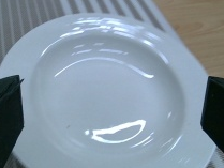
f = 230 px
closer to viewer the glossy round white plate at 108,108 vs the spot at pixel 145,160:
The spot at pixel 145,160.
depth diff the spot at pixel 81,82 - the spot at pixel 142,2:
-131 mm.
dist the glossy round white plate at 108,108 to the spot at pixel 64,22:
112 mm.
